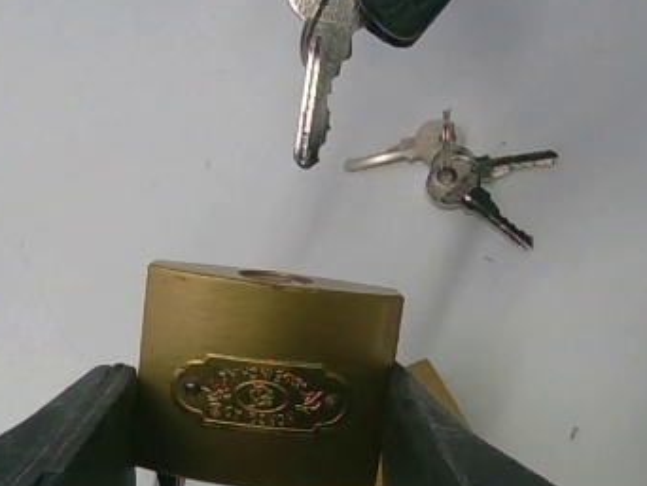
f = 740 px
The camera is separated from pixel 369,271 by 0.258 meters.
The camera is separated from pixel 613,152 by 0.263 meters.
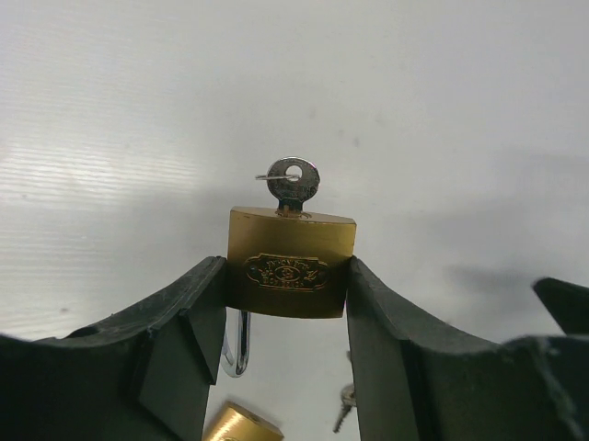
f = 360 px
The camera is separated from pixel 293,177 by 0.138 meters.
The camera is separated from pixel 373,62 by 0.309 meters.
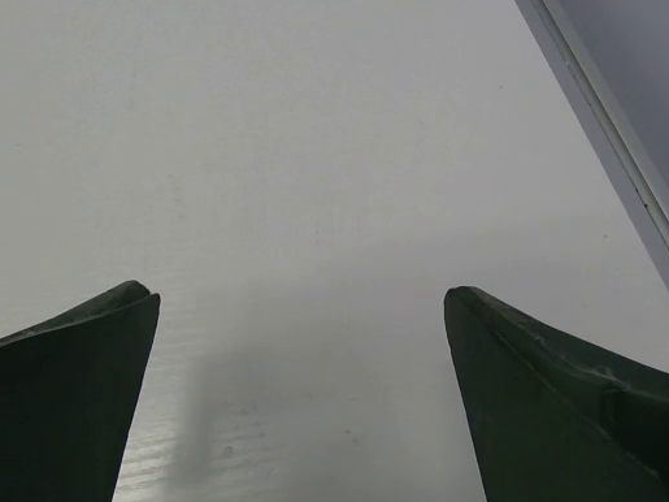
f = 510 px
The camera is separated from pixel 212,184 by 0.245 meters.
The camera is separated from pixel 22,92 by 0.259 meters.
